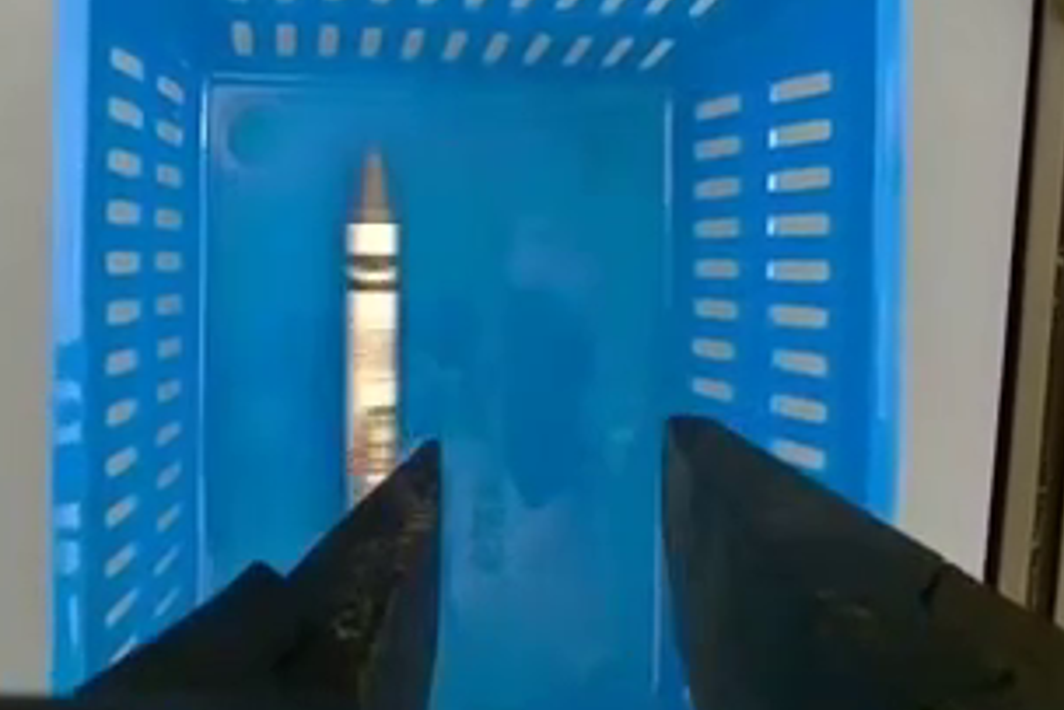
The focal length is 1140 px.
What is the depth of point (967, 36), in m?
0.22
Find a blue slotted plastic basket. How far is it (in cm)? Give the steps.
Pixel: (124, 341)
Edge pixels: (51, 383), (897, 400)
Size in the image = √((897 − 51)² + (400 − 383)²) = 846 px
True size ≈ 11.3 cm
Depth = focal length × true size / size in the image = 1140 × 11.3 / 846 = 15.2 cm
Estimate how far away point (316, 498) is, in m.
0.20
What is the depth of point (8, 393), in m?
0.20
